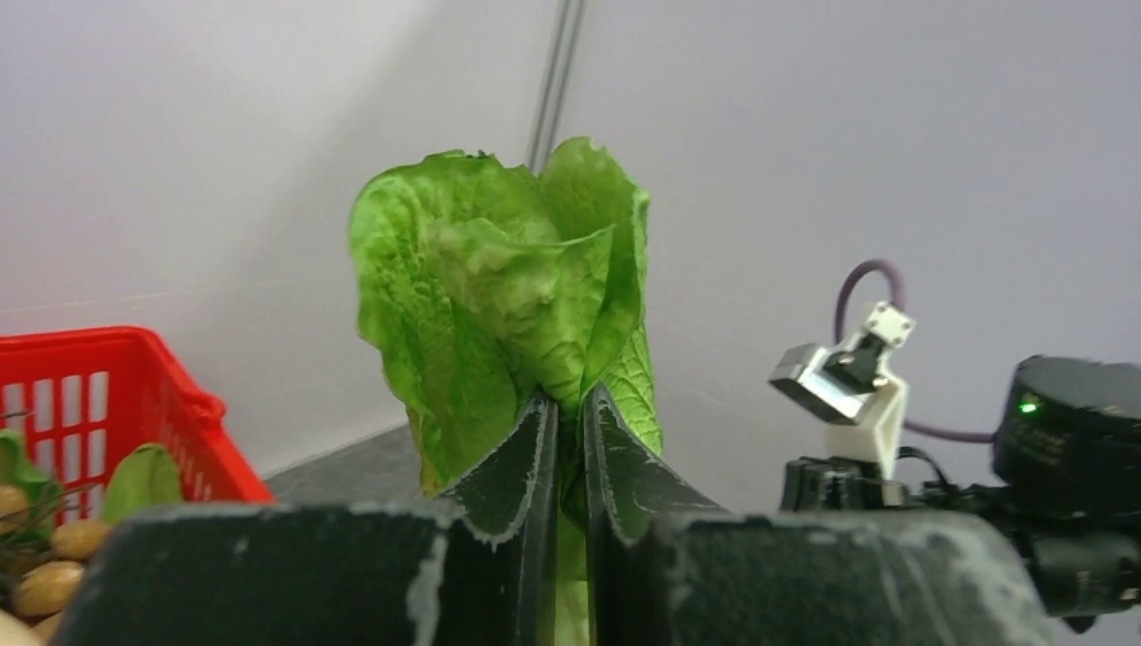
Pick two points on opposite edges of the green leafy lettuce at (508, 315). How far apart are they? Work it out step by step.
Actual size: about 6.6 cm
Edges: (360, 331), (644, 301)
Size in pixels = sqrt((644 - 360)^2 + (331 - 301)^2) = 286 px
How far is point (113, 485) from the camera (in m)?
0.372
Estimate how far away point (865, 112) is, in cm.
64.2
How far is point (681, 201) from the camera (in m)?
0.782
